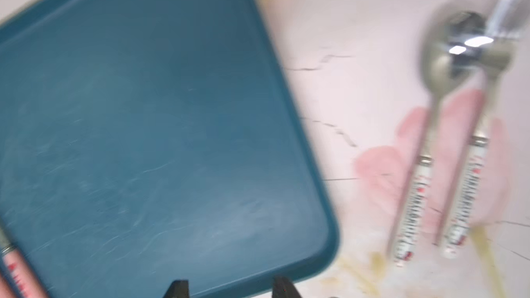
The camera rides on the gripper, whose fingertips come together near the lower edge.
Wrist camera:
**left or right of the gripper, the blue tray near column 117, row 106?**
left

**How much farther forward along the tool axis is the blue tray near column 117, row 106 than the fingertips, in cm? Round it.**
15

